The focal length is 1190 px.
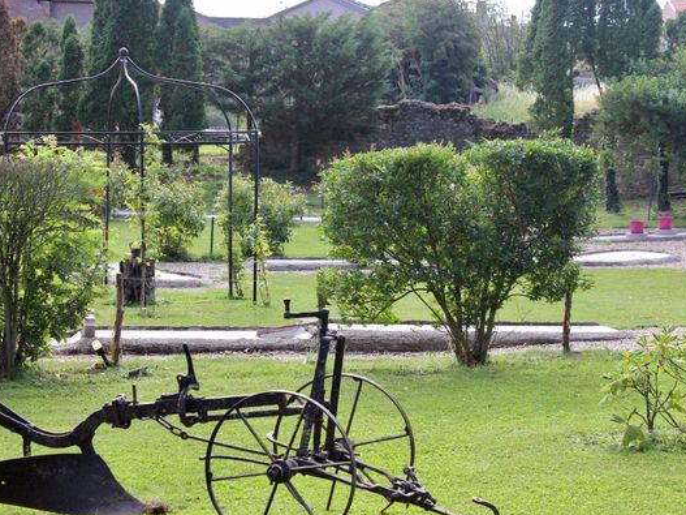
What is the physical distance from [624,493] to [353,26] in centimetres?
3616

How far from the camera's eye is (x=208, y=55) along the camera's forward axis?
1650 inches

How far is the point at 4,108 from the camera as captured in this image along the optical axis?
36.4m

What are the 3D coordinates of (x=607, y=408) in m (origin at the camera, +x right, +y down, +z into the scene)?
(1.95, 1.11, 8.81)

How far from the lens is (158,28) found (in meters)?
38.0

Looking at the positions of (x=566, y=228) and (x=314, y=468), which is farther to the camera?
(x=566, y=228)

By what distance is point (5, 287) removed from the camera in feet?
34.0

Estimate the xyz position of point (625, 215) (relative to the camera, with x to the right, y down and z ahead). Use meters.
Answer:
(7.68, -1.13, 32.46)

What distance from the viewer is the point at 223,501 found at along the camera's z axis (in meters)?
6.29

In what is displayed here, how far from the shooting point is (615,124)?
31233 millimetres

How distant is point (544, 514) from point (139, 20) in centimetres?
3292

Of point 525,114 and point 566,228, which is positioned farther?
point 525,114

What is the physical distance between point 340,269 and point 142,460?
4876 mm

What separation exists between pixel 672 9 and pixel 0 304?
6026cm

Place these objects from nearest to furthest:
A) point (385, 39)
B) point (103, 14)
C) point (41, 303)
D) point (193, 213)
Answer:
point (41, 303), point (193, 213), point (103, 14), point (385, 39)

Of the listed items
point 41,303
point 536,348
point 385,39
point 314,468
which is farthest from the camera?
point 385,39

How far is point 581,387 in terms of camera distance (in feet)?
32.4

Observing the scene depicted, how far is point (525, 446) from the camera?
7558 mm

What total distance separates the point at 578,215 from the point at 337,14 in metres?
48.7

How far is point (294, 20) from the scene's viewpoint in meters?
41.5

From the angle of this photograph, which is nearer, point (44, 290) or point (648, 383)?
point (648, 383)

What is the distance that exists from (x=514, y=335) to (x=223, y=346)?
10.8ft

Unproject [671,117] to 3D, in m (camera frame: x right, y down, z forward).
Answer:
(8.25, -3.51, 30.04)
